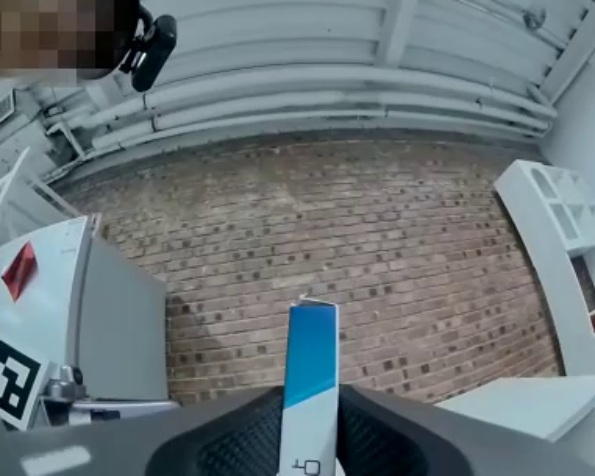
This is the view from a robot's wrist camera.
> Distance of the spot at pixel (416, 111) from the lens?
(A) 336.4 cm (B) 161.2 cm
(B) 161.2 cm
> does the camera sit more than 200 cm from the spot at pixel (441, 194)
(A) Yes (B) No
(B) No
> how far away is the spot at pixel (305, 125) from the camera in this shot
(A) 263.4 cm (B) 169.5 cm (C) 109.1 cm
(B) 169.5 cm
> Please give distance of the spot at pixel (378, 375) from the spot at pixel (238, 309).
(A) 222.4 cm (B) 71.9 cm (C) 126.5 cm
(B) 71.9 cm
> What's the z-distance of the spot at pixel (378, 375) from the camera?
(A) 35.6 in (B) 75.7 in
(A) 35.6 in
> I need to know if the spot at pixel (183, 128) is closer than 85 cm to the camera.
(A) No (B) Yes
(A) No
